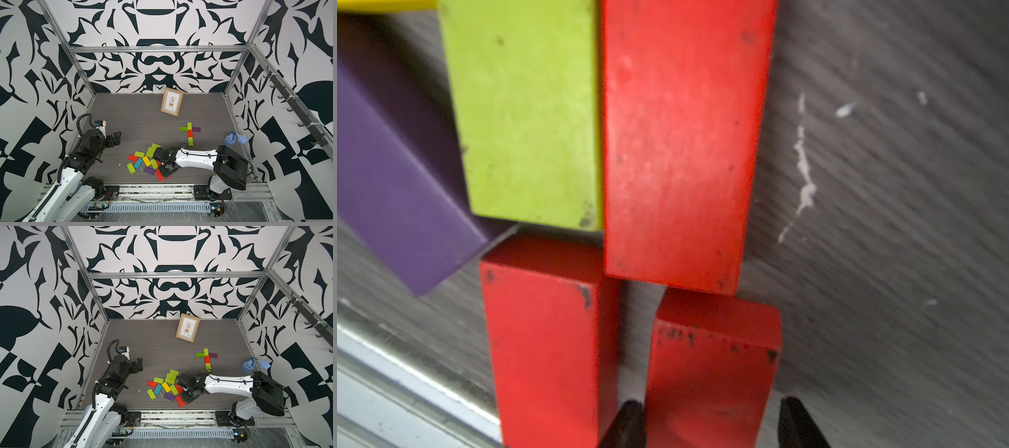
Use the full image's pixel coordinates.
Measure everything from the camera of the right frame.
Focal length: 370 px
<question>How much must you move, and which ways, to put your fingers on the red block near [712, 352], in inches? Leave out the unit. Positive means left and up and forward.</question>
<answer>[0.1, 0.9, -0.1]</answer>
